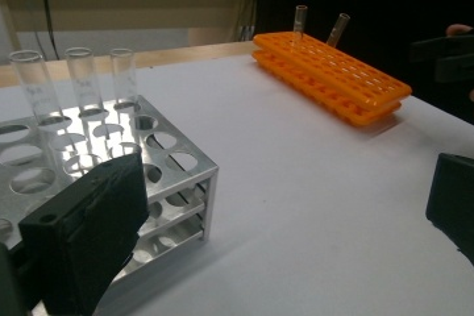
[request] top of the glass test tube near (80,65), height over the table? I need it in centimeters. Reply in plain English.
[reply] The top of the glass test tube near (80,65) is 11.2cm above the table.
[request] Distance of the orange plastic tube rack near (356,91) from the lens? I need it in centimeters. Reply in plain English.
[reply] In camera coordinates, the orange plastic tube rack near (356,91) has a depth of 38.1cm.
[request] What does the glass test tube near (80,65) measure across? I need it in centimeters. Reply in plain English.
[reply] The glass test tube near (80,65) measures 1.4cm across.
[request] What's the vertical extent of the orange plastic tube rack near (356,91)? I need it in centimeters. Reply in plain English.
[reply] In this pose, the height of the orange plastic tube rack near (356,91) is 5.0cm.
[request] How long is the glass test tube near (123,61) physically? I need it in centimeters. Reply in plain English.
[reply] In real life, the glass test tube near (123,61) is about 3.9cm long.
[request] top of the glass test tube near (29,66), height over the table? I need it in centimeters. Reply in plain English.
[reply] Measured up from the table, the highest point of the glass test tube near (29,66) is at 11.4cm.
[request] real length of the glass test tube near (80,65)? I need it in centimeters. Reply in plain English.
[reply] Judging from the image, the glass test tube near (80,65) is about 4.2cm long.
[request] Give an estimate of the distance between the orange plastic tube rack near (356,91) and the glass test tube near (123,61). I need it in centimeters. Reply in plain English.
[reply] The distance separating the orange plastic tube rack near (356,91) and the glass test tube near (123,61) is roughly 29.7cm.
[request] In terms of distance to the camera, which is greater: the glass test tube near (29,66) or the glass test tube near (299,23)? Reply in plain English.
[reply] Ranking the glass test tube near (29,66) and the glass test tube near (299,23) by depth, the farther comes out as the glass test tube near (299,23).
